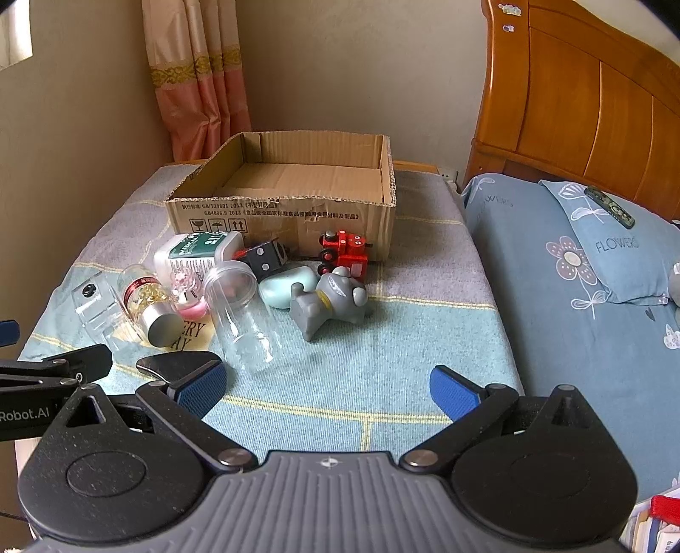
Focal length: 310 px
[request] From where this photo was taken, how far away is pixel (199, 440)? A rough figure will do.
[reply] It's roughly 6 cm from the lens.
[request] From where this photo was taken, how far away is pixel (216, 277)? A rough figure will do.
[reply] It's roughly 27 cm from the lens.
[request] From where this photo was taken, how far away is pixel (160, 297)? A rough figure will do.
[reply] It's roughly 27 cm from the lens.
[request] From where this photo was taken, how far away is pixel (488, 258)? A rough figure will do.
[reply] It's roughly 58 cm from the lens.
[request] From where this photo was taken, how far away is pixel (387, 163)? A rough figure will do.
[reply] It's roughly 40 cm from the lens.
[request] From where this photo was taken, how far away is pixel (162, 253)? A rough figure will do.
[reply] It's roughly 29 cm from the lens.
